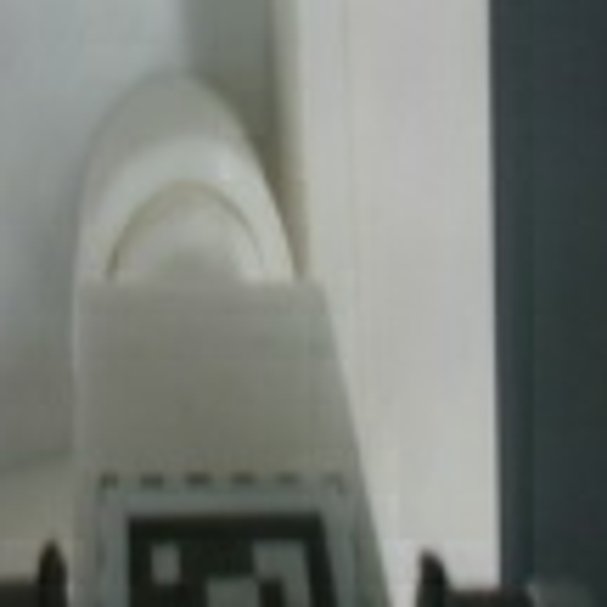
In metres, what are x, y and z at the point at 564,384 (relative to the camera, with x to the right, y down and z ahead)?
(0.049, 0.008, 0.177)

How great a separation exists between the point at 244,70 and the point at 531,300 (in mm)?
60

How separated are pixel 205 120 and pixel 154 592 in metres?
0.068

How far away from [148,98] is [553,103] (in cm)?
7.3

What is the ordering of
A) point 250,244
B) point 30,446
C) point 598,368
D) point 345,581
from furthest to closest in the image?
point 598,368 → point 30,446 → point 250,244 → point 345,581

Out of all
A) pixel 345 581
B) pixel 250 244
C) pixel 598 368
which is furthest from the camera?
pixel 598 368

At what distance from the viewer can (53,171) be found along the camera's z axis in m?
0.145

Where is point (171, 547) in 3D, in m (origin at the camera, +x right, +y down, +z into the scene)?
(-0.011, 0.011, 0.074)

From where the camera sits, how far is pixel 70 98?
5.65 inches

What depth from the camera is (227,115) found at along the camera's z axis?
0.140 metres

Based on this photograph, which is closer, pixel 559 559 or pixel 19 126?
pixel 19 126

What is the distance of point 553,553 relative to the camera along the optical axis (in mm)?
184

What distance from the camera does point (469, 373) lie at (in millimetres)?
139

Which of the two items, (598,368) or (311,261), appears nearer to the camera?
(311,261)

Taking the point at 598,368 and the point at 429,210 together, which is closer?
the point at 429,210

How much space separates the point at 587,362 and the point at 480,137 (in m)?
0.056

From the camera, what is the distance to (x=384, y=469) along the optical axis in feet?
0.455

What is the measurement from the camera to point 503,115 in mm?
164

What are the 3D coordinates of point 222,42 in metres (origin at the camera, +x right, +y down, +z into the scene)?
(-0.014, -0.025, 0.148)

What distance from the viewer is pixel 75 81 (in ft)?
0.470

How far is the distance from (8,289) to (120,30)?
32 mm

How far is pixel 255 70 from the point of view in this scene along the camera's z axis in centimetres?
15.0

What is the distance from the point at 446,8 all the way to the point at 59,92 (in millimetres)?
63
